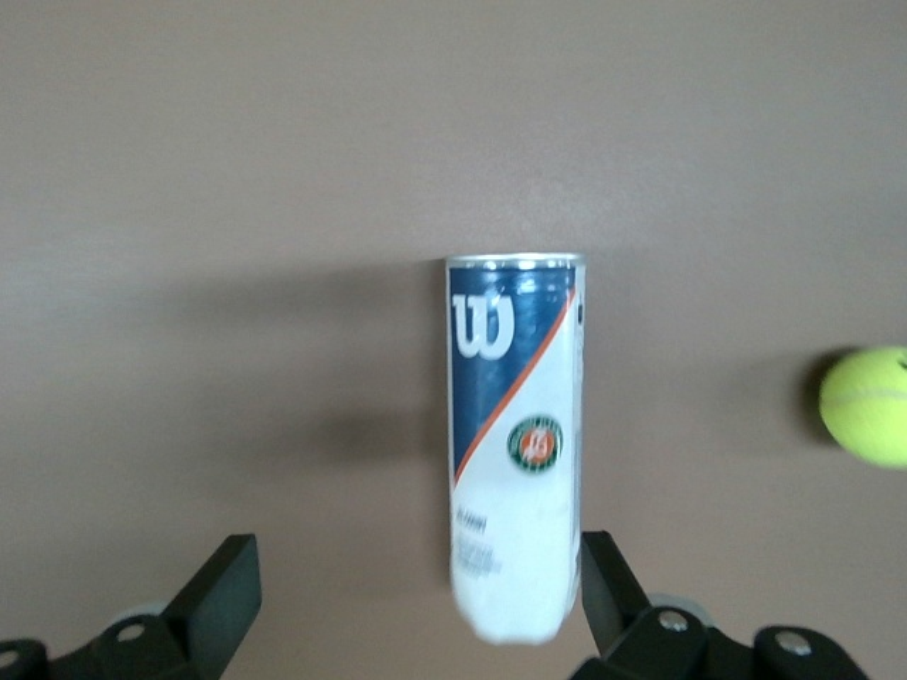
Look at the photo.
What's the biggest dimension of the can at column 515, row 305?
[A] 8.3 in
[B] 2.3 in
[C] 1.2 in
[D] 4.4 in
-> A
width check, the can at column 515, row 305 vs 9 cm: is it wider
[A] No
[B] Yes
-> A
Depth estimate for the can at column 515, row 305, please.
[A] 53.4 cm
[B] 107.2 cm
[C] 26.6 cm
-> C
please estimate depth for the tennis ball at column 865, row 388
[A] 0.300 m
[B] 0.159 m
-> A
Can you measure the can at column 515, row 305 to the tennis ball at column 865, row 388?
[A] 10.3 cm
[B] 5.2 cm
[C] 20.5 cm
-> C
